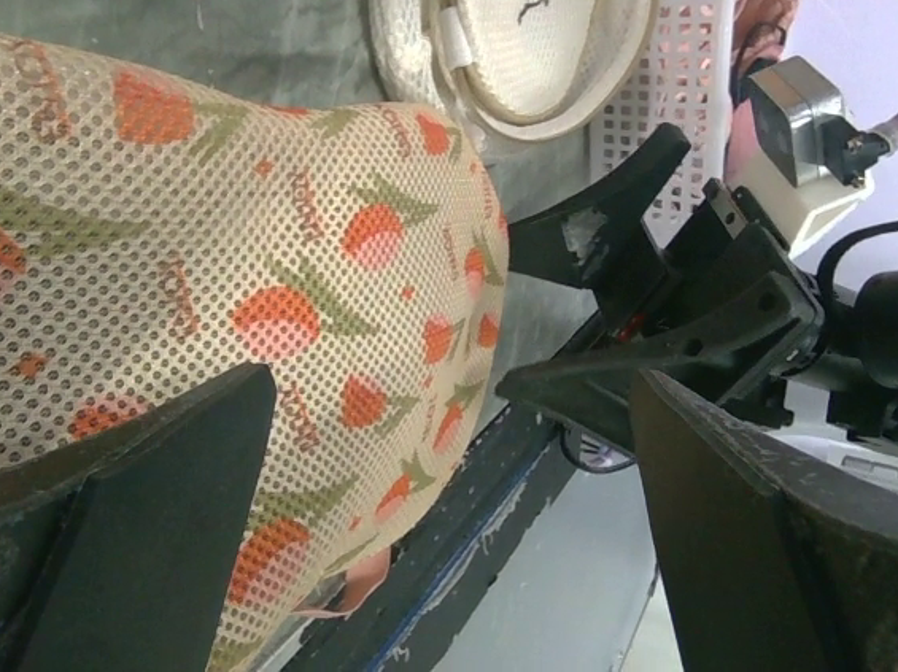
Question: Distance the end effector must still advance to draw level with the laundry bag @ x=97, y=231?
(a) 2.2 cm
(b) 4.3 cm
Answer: a

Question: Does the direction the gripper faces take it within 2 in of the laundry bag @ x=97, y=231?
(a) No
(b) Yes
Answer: a

